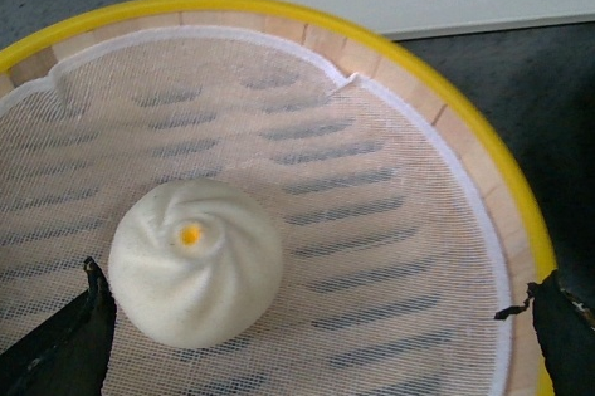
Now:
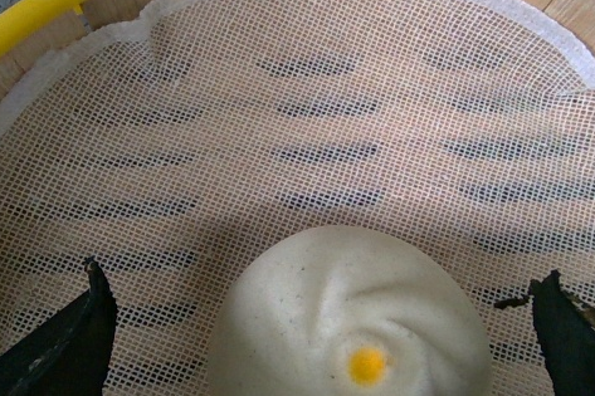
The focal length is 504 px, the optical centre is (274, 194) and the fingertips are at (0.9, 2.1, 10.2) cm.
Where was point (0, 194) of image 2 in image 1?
out of view
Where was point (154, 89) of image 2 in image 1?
[64, 122]
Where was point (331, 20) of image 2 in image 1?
[177, 67]
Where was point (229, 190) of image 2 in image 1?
[120, 178]
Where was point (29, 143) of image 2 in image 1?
out of view
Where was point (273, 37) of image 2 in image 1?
[140, 81]
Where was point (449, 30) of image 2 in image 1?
[253, 64]
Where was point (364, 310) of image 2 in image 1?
[188, 209]
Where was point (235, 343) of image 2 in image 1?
[120, 246]
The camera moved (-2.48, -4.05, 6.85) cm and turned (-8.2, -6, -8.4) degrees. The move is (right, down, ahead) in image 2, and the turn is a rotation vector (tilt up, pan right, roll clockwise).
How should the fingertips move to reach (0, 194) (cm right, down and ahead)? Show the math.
Match in image 1: out of view, so can't triangulate
Depth by eye ≈ 11.5 cm
Right of the camera = (x − centre x) × depth ÷ focal length = (0 − 274) × 11.5 ÷ 504 = -6.3 cm
Down from the camera = (y − centre y) × depth ÷ focal length = (194 − 194) × 11.5 ÷ 504 = 0.0 cm
Offset = (right, down, depth) − fingertips = (-6.3, 0.0, 11.5) − (0.9, 2.1, 10.2) = (-7.2, -2.1, 1.3) cm
If I closed now, would that point be between the fingertips? no
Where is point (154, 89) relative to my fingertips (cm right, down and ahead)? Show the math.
Match in image 1: (64, 122)
Lens distortion: small
Corrected for the turn = (64, 122) rotated by (8.2, 6, 8.4) degrees = (135, 24)
Parallax in y = 24 − 89 = -65 px
Pixels from centre = 24 − 194 = -170 px
Depth = (focal length × move down − pixels from centre × move ahead) ÷ parallax = (504 × (-4.05) − (-170) × 6.85) ÷ (-65) = (-2041.2 − (-1164.5)) ÷ (-65) = -876.7 ÷ (-65) = 13.5 cm
Right of the camera = (x − centre x) × depth ÷ focal length = (154 − 274) × 13.5 ÷ 504 = -3.2 cm
Down from the camera = (y − centre y) × depth ÷ focal length = (89 − 194) × 13.5 ÷ 504 = -2.8 cm
Offset = (right, down, depth) − fingertips = (-3.2, -2.8, 13.5) − (0.9, 2.1, 10.2) = (-4.1, -4.9, 3.3) cm
If I closed now, would that point be between the fingertips? no
